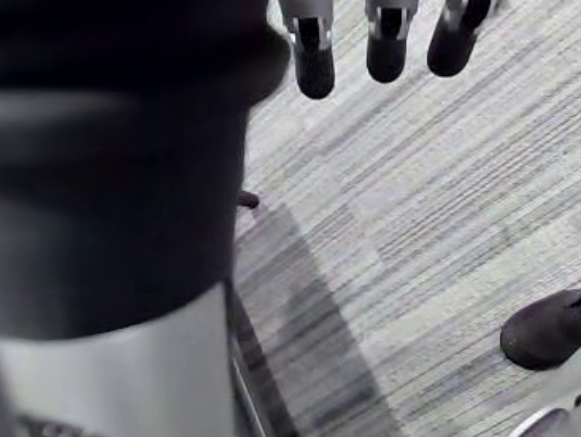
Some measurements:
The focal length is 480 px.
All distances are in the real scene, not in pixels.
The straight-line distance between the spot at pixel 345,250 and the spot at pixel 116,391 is 658 mm.
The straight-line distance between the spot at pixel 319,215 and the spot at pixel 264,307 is 174 mm.
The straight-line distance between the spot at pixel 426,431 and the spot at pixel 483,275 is 215 mm.
